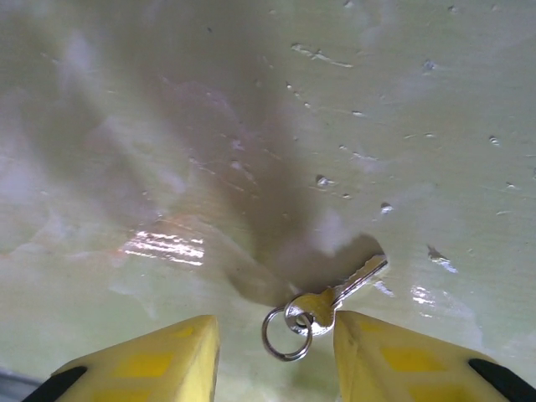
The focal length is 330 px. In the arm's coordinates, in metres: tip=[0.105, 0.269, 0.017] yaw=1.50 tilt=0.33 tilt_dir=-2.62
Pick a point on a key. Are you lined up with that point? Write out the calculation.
Key: pixel (337, 296)
Where the gripper would land: (280, 318)
Gap right in the image ~ 0.017 m
Gap up in the image ~ 0.008 m
Image right, in the arm's axes = (cos(yaw), sin(yaw)) = (cos(1.50), sin(1.50)) = (0.071, 0.997)
Image up, in the arm's axes = (-sin(yaw), cos(yaw)) = (-0.997, 0.071)
Move = gap right * image right + gap up * image up = 0.017 * (0.071, 0.997) + 0.008 * (-0.997, 0.071) = (-0.007, 0.018) m
Target = tip + move = (0.105, 0.269) + (-0.007, 0.018) = (0.098, 0.287) m
Length of the move = sqrt((-0.007)**2 + 0.018**2) = 0.019 m
Lined up (within 0.02 m)? 0.019 < 0.02, so yes
